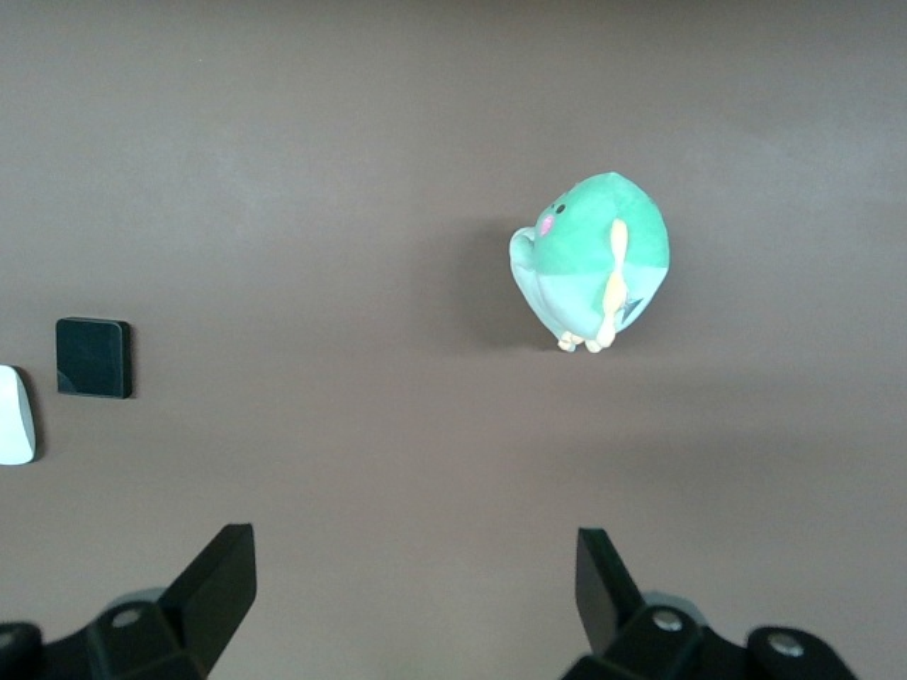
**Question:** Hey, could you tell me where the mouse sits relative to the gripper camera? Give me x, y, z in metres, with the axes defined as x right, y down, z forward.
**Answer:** (-0.484, 0.082, 0.594)

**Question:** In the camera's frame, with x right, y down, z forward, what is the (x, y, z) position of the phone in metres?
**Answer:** (-0.394, 0.017, 0.588)

